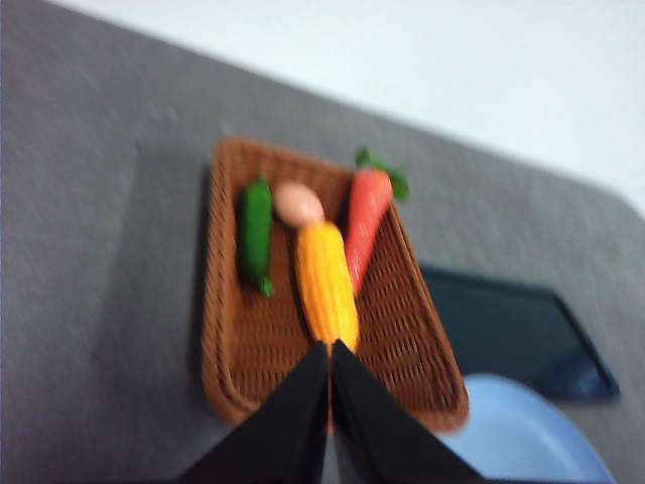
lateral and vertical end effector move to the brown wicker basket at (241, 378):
6.6 centimeters left, 13.9 centimeters down
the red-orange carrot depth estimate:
45.2 centimeters
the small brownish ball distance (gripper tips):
33.3 centimeters
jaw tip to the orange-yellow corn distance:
25.1 centimeters
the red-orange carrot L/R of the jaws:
right
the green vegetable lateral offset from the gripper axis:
6.7 centimeters left
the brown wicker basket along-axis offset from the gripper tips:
17.3 centimeters
